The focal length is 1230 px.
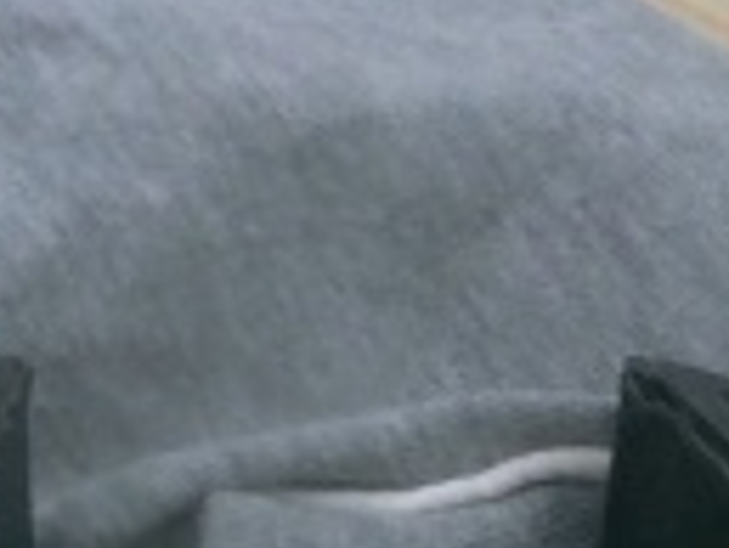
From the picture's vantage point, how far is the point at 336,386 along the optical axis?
4.46 inches

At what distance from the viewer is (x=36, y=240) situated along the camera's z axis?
0.379ft

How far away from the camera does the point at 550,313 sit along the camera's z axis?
12.1 cm

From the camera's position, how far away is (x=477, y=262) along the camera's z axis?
124 millimetres

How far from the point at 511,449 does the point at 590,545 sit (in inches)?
0.40

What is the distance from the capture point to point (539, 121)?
0.439 ft

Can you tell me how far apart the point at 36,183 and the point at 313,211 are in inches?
1.09

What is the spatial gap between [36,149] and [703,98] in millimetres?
73

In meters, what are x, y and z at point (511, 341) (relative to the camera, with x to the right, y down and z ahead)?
(0.013, 0.007, 0.119)

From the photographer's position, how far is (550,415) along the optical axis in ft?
0.353

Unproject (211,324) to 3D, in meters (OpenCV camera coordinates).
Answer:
(-0.015, 0.005, 0.115)

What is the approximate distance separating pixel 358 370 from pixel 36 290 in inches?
1.22

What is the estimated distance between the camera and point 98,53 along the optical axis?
0.443 ft

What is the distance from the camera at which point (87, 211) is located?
0.387 ft

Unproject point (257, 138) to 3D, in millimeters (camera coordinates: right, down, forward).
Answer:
(-11, -14, 125)

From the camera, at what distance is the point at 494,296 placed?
4.80 inches
